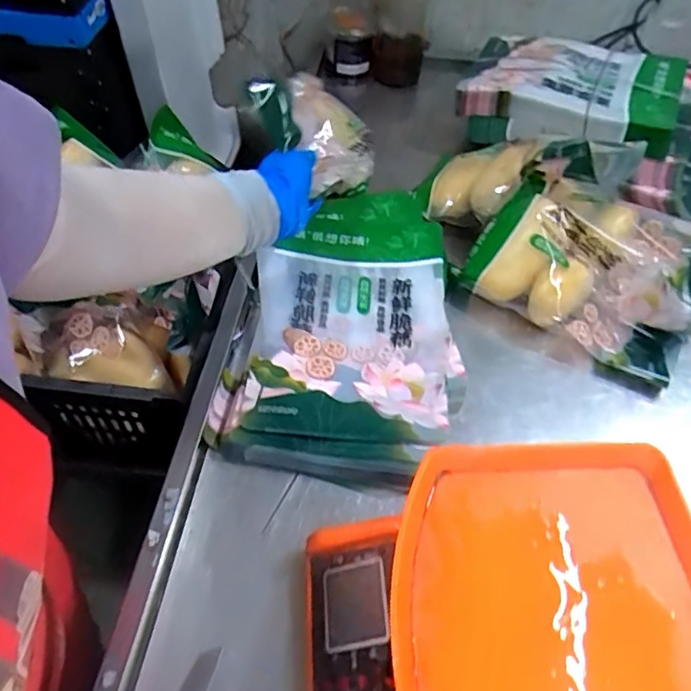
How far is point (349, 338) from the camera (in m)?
0.63
